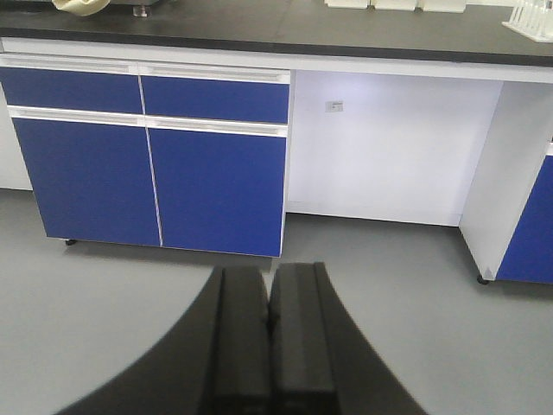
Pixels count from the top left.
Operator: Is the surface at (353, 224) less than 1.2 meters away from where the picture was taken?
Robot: Nope
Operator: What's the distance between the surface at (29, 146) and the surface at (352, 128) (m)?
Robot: 1.0
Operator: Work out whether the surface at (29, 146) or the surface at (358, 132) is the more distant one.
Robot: surface at (358, 132)
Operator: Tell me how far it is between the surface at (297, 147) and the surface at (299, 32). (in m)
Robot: 0.5
